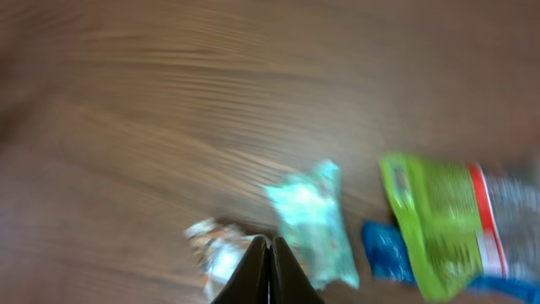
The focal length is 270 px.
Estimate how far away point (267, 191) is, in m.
0.311
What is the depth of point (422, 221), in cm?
27.1
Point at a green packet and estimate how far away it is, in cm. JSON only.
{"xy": [437, 192], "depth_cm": 27.1}
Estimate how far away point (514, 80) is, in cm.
30.4
